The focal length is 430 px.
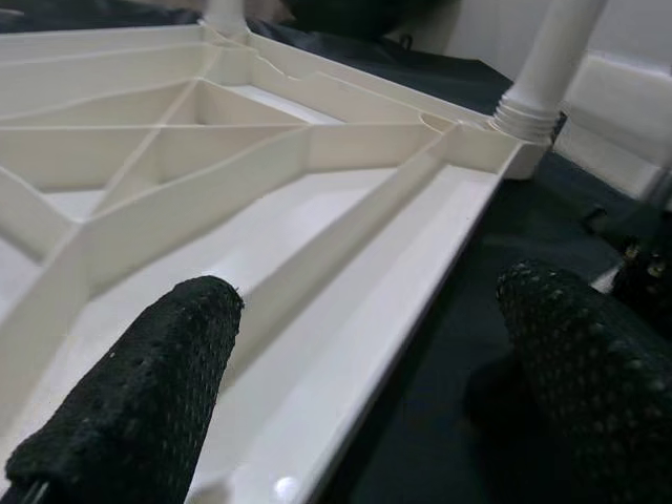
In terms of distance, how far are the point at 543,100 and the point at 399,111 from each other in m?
0.12

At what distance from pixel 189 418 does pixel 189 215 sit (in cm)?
14.7

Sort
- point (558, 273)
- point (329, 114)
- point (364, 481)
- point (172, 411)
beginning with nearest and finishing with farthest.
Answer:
1. point (172, 411)
2. point (558, 273)
3. point (364, 481)
4. point (329, 114)

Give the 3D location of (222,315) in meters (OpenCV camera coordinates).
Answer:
(-0.024, 0.013, 0.088)

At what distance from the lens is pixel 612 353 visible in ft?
0.22

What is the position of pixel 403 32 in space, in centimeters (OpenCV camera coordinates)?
(13.2, -43.9, 85.2)

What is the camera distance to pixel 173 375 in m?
0.07

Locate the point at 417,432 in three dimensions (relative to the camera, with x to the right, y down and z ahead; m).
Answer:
(0.030, 0.069, 0.162)

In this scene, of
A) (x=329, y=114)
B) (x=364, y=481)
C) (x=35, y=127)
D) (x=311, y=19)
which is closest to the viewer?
(x=364, y=481)

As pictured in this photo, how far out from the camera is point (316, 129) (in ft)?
0.94

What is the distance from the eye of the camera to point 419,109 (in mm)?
363

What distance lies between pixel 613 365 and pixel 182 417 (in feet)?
0.22

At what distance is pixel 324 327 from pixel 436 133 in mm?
213

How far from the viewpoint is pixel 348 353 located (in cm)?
17.4

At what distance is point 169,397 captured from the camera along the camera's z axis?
6.3cm

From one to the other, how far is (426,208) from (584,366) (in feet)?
0.66

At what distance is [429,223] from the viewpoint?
0.833 feet

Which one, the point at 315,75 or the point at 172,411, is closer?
the point at 172,411

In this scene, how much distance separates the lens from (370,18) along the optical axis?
830mm

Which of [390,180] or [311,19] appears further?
[311,19]

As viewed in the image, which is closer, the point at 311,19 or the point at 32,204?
the point at 32,204

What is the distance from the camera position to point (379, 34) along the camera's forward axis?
838 millimetres

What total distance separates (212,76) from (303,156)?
18.4cm
